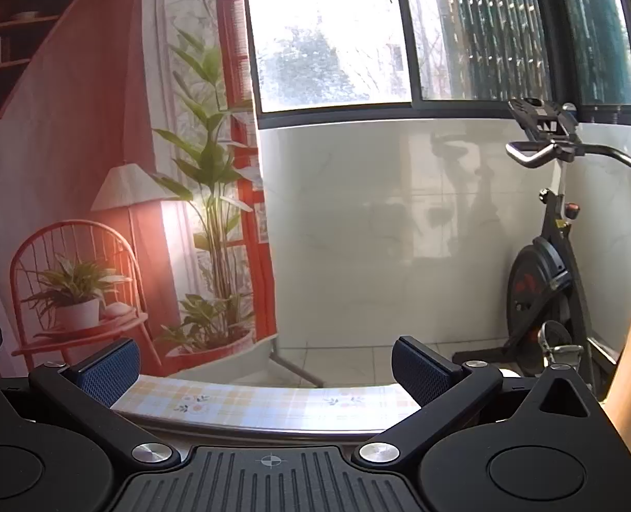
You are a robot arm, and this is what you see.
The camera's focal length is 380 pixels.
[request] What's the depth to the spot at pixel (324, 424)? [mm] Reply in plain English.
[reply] The camera is separated from the spot at pixel (324, 424) by 602 mm.
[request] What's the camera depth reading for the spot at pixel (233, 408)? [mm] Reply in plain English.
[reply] The spot at pixel (233, 408) has a depth from the camera of 651 mm.
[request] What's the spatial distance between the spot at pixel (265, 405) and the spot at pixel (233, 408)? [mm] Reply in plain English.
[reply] The spot at pixel (265, 405) and the spot at pixel (233, 408) are 58 mm apart.
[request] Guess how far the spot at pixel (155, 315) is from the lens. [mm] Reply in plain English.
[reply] From where the picture was taken, the spot at pixel (155, 315) is about 1167 mm away.
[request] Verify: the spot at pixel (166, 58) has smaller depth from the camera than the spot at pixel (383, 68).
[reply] Yes.
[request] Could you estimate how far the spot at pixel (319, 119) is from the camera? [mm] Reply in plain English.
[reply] From the lens, the spot at pixel (319, 119) is about 1501 mm away.
